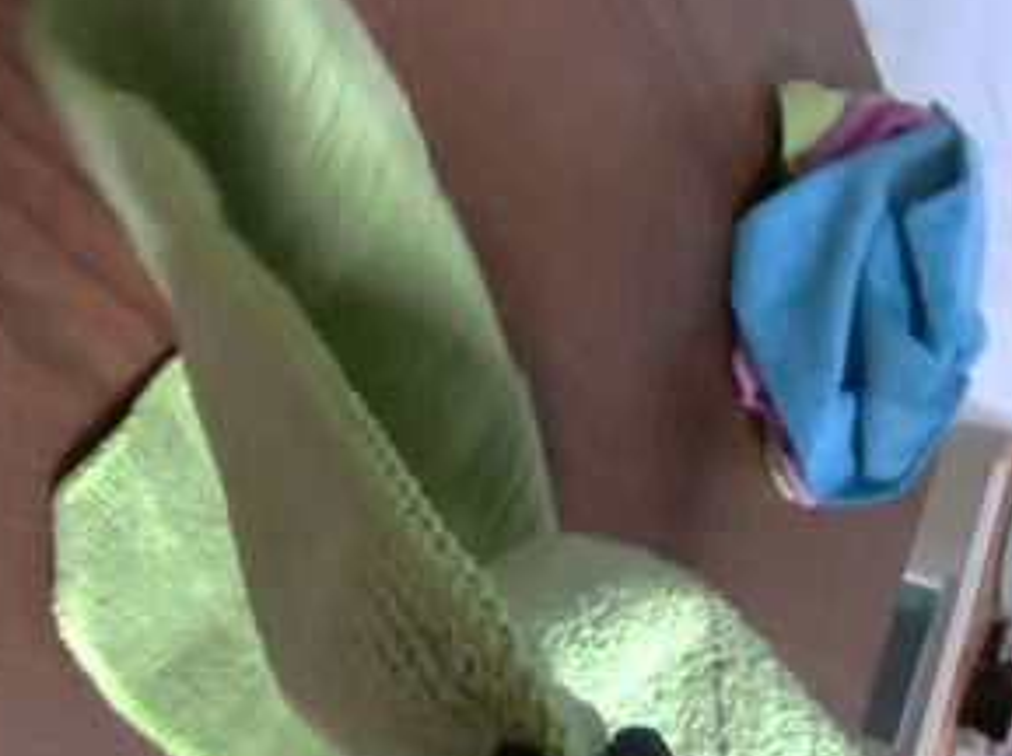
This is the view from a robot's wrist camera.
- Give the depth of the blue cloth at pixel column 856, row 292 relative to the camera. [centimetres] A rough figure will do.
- 52 cm
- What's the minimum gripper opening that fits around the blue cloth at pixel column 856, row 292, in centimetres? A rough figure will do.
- 11 cm
